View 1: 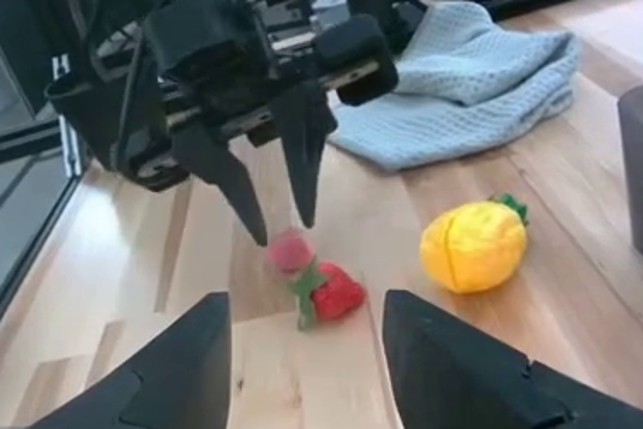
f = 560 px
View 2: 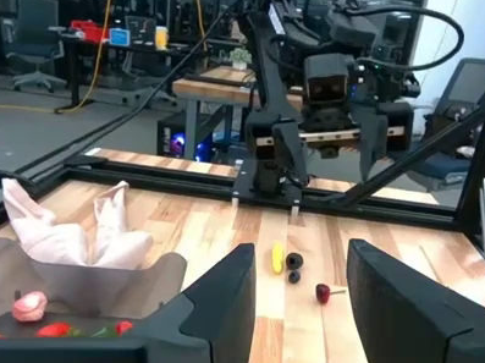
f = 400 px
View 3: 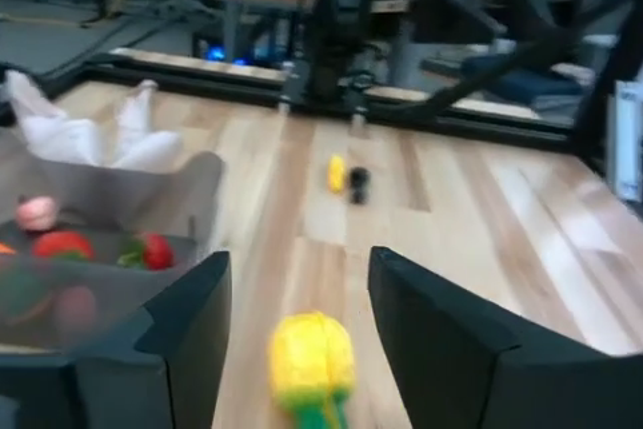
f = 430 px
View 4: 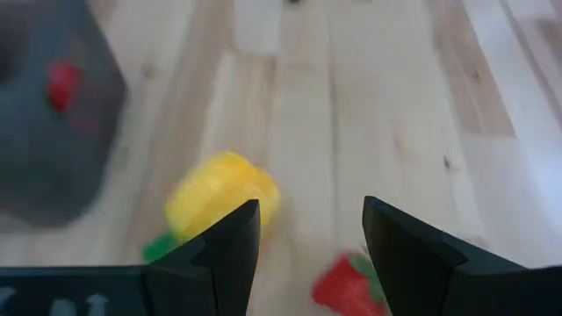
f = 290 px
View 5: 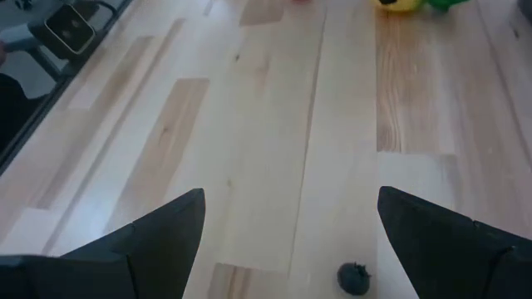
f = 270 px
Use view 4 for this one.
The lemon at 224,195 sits 4.3 centimeters from the gripper's fingertips.
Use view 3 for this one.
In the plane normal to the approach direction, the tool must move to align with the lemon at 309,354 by 1.8 centimeters to the right and 10.5 centimeters down.
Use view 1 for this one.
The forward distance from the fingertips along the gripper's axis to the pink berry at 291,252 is 23.0 centimeters.
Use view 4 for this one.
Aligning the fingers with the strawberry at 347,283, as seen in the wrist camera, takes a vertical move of 4.0 centimeters down.
